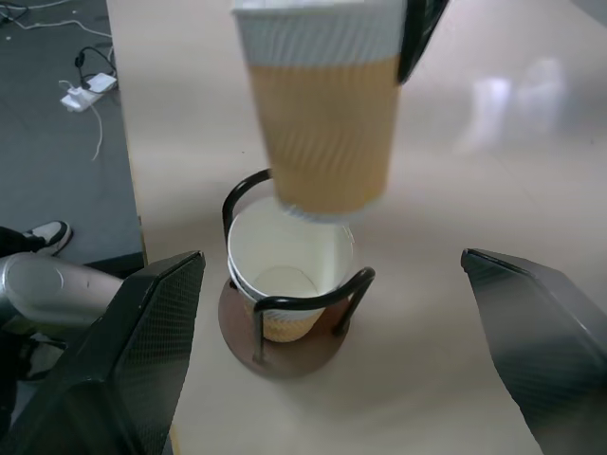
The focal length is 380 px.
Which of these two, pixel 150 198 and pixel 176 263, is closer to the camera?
pixel 176 263

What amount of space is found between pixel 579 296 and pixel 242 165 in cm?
34.5

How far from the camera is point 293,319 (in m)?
0.24

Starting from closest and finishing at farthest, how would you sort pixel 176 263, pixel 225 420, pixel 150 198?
pixel 176 263 → pixel 225 420 → pixel 150 198

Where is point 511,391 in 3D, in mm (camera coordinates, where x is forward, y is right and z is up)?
(80, 46, -35)

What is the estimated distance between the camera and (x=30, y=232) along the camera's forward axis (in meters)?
1.10

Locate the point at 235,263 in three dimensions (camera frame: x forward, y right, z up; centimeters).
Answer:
(22.7, -3.8, -2.1)

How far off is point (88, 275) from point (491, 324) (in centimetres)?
45.0

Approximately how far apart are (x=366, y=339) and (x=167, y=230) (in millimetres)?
195

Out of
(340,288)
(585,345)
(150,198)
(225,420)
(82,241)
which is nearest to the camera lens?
(585,345)

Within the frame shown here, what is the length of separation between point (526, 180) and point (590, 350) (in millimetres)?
415

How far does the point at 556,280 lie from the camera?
0.07 metres

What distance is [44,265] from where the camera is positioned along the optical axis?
393 millimetres

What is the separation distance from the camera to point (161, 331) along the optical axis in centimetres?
7.3

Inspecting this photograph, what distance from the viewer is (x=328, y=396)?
0.27 m

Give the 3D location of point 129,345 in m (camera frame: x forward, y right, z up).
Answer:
(0.061, -0.027, -0.019)

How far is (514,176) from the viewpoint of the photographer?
41.5 centimetres

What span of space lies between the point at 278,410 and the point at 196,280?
0.20m

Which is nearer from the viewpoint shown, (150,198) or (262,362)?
(262,362)

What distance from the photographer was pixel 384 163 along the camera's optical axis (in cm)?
16.4

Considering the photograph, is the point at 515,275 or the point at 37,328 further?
the point at 37,328

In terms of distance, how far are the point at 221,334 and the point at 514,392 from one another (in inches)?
9.32

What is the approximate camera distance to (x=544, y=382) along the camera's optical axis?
7.0 cm
